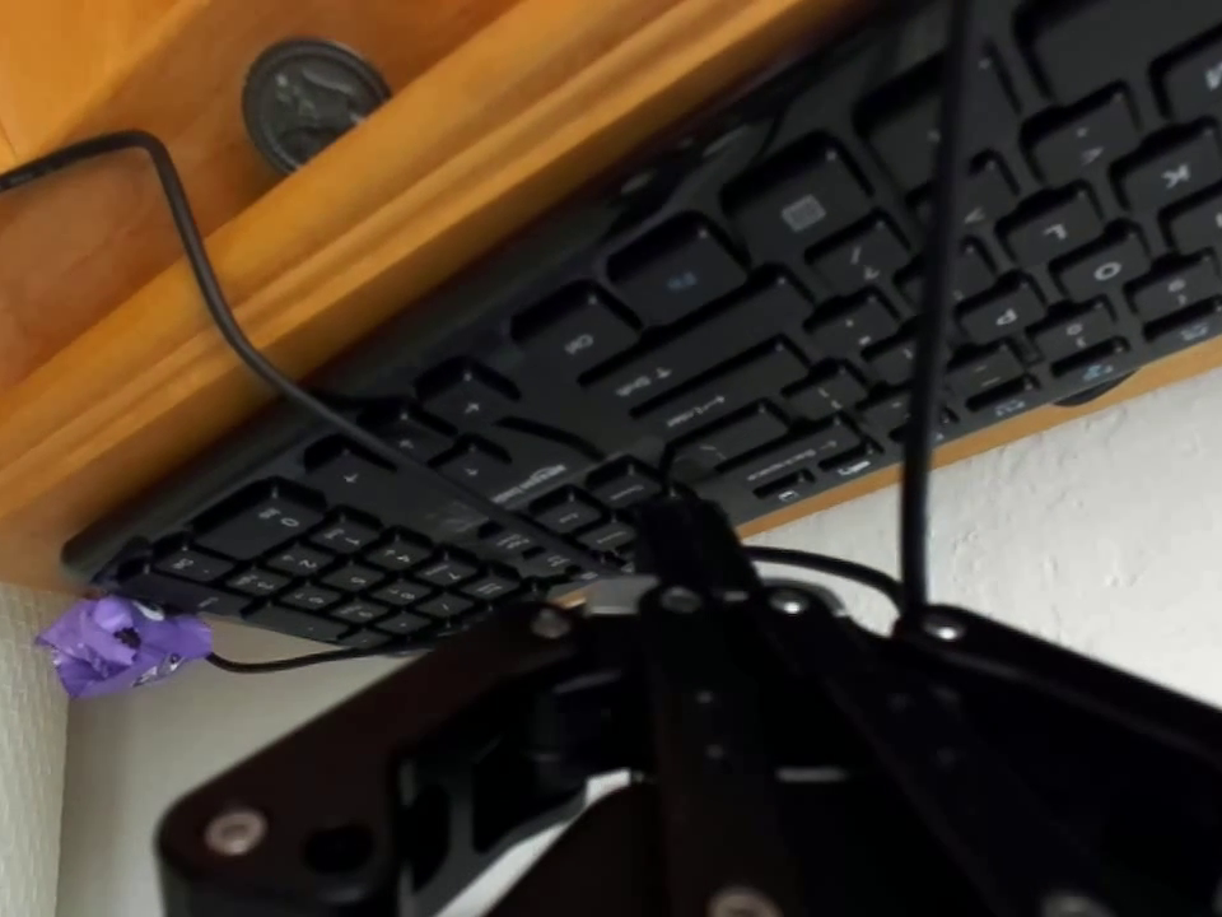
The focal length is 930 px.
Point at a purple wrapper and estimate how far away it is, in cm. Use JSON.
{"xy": [117, 645], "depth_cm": 27.0}
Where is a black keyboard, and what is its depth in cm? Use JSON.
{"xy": [677, 329], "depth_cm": 18.4}
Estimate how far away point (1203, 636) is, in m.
0.299
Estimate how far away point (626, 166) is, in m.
0.159
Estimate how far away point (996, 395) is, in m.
0.217
